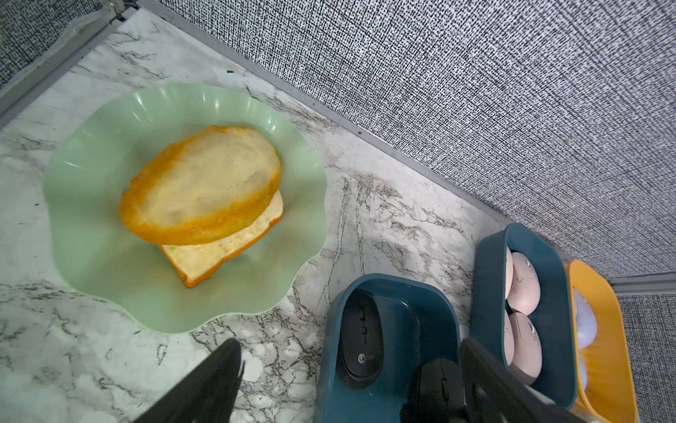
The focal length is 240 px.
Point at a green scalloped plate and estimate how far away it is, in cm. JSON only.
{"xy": [92, 220], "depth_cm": 19.0}
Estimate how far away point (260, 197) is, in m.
0.226
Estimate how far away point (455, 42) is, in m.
0.297
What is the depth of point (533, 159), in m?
0.403
